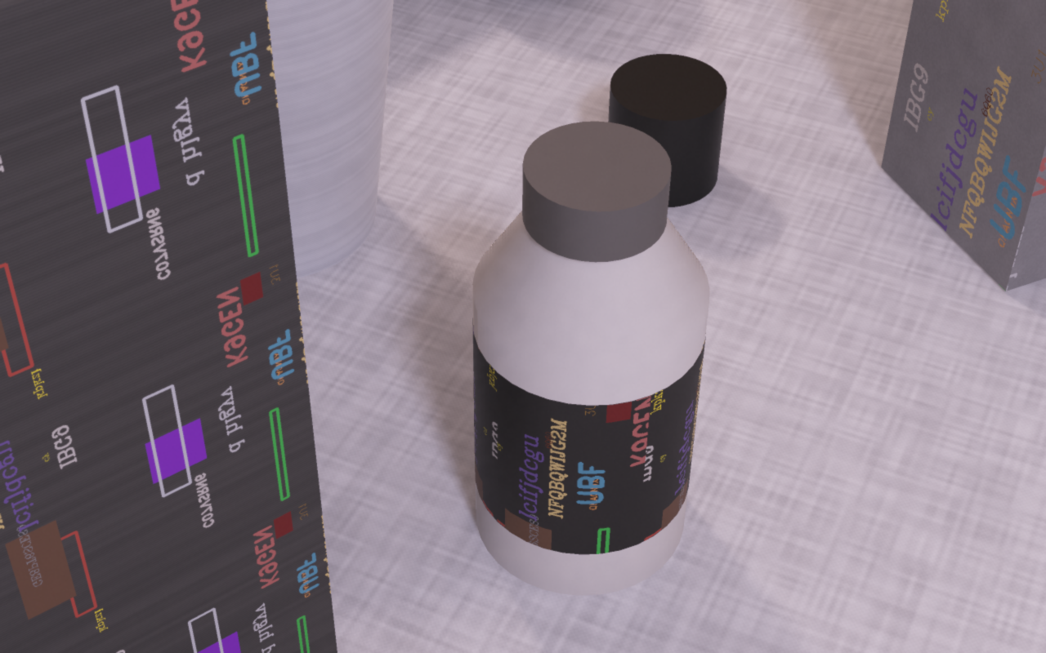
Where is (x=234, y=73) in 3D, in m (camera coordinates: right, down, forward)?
(-0.045, -0.039, 0.261)

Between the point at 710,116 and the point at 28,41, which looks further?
the point at 710,116

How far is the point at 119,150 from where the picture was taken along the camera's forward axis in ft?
0.839

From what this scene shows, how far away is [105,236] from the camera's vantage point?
0.264m

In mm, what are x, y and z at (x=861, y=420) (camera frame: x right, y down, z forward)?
(88, 24, 436)

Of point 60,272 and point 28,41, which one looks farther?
point 60,272

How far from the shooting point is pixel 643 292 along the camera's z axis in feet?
1.122

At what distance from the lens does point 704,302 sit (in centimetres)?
35.6

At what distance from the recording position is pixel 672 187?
19.45 inches

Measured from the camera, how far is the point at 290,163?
442mm

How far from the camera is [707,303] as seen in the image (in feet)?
1.171

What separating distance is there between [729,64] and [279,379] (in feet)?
0.948

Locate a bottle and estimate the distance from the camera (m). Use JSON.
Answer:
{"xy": [587, 366], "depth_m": 0.343}

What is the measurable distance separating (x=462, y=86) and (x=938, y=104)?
0.506 feet

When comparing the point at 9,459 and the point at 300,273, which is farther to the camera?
the point at 300,273

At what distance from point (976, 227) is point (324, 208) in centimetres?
18.4

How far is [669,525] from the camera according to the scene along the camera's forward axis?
1.282ft

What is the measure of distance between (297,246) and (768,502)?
0.148 m
